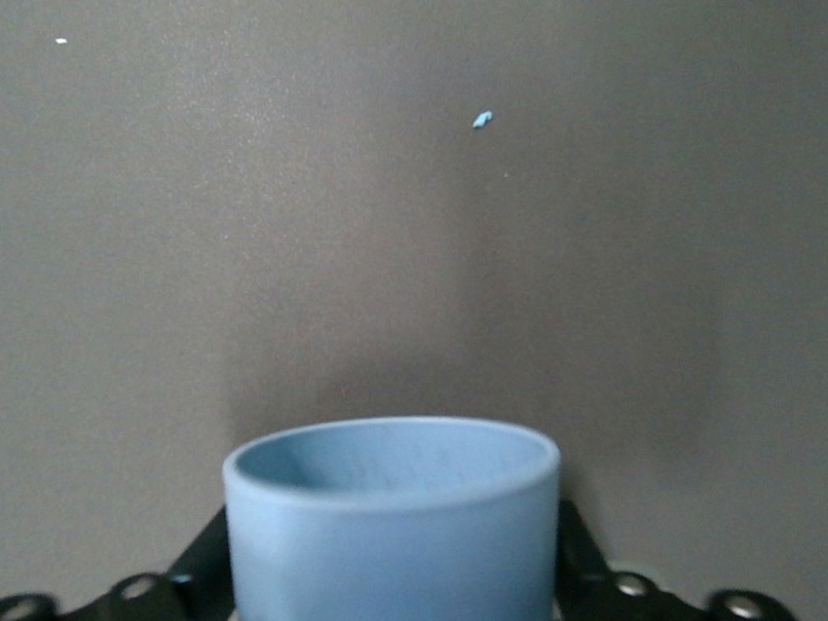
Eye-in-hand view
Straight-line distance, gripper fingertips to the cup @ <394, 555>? 0.061 meters in a straight line.
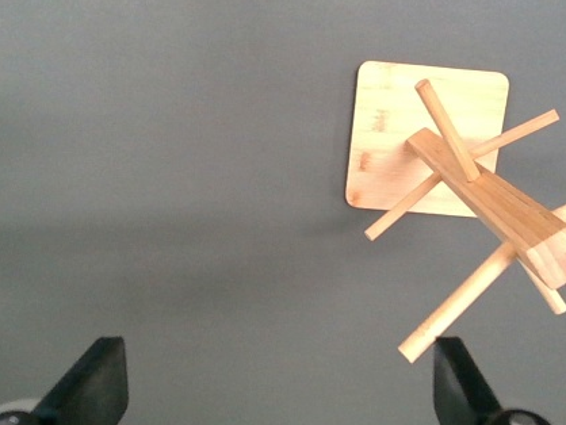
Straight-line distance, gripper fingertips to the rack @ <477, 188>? 0.225 meters in a straight line.
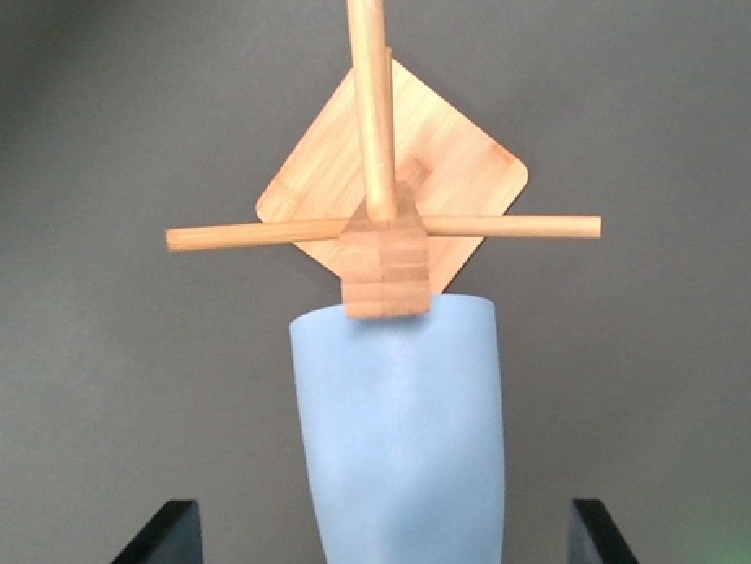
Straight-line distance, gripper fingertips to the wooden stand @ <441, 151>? 0.382 meters in a straight line.
